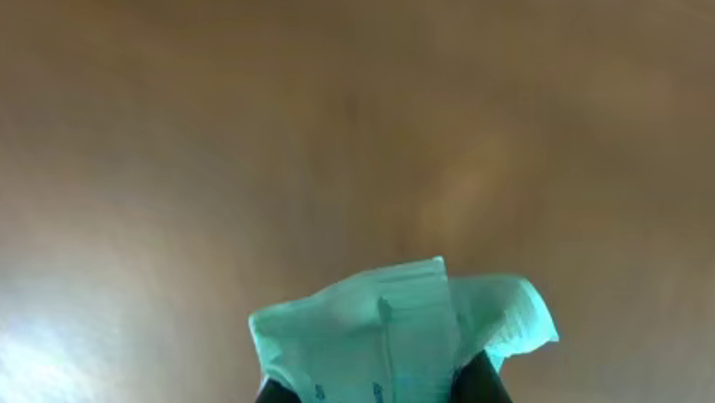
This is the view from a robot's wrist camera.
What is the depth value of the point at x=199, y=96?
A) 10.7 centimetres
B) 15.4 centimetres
B) 15.4 centimetres
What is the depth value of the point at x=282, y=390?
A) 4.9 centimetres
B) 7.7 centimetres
B) 7.7 centimetres
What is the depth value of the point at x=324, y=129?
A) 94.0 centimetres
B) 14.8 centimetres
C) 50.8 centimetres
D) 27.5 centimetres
B) 14.8 centimetres
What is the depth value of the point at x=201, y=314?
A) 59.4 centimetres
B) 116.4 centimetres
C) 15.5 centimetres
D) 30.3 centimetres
C) 15.5 centimetres
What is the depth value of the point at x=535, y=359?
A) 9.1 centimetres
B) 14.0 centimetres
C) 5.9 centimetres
B) 14.0 centimetres
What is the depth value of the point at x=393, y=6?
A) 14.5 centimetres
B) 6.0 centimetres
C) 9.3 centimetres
A) 14.5 centimetres
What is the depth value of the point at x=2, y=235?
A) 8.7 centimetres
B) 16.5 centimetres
B) 16.5 centimetres
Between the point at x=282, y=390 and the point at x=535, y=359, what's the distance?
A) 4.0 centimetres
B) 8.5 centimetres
B) 8.5 centimetres
